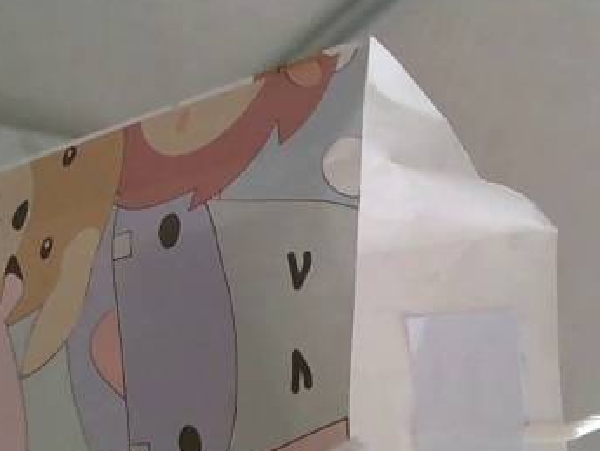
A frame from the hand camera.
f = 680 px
* **Euclidean distance the spot at x=576, y=154 to the spot at x=225, y=295 (cm):** 58
* **camera depth of the spot at x=218, y=350 (cm):** 12
* **depth to the spot at x=576, y=154 (cm):** 63
* **the spot at x=413, y=18 distance from the spot at x=472, y=16 (cm):** 7
* **the spot at x=413, y=18 distance from lens (cm):** 75
* **camera depth of the spot at x=273, y=448 (cm):** 11
* **3D distance between the spot at x=273, y=448 and the spot at x=209, y=0 (cm):** 65
